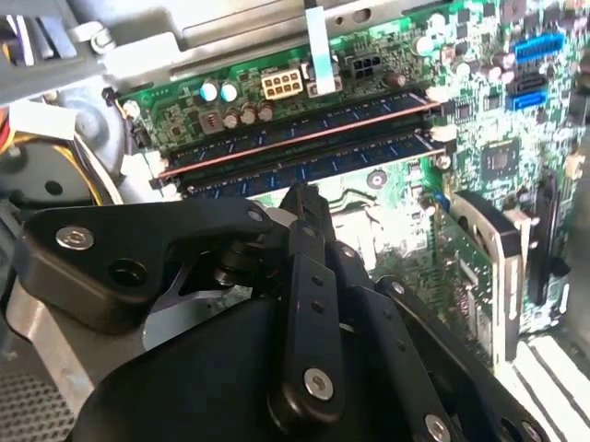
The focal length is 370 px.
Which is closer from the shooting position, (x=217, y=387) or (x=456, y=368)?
(x=217, y=387)

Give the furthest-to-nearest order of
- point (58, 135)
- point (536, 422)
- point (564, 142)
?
point (564, 142) > point (58, 135) > point (536, 422)

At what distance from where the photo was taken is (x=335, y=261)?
0.382 feet

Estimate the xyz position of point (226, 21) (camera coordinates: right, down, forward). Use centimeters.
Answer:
(-3.4, -10.1, 18.4)

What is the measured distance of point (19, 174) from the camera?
0.214m

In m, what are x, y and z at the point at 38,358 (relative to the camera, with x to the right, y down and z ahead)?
(-0.048, 0.026, 0.068)

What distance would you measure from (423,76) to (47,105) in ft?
0.592

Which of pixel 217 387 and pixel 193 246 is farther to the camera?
pixel 193 246

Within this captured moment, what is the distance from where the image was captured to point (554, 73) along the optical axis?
187 mm

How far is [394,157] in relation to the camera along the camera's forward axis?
0.577ft

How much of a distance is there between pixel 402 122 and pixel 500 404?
5.69 inches

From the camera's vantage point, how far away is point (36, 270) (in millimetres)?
63

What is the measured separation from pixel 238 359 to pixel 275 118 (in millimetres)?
143

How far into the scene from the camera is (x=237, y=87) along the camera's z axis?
0.183 metres

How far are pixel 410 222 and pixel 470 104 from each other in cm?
7.6

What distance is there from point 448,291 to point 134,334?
0.210 m

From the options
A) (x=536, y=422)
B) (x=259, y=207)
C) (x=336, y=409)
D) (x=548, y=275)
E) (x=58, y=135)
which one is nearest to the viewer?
(x=336, y=409)

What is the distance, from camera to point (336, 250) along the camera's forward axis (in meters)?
0.120

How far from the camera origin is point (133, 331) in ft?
0.225

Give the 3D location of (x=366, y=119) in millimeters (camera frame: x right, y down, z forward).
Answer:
(33, -47, 168)

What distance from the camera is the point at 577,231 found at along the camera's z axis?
0.762 feet

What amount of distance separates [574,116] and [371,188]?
0.114 meters

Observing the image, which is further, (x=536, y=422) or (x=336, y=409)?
(x=536, y=422)
